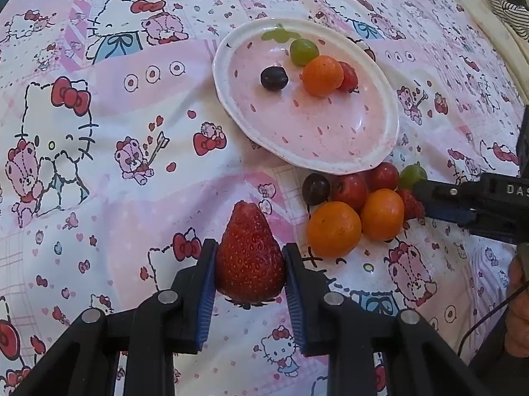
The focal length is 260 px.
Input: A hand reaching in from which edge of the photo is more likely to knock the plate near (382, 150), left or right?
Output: Right.
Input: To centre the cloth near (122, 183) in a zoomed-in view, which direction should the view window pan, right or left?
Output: Left.
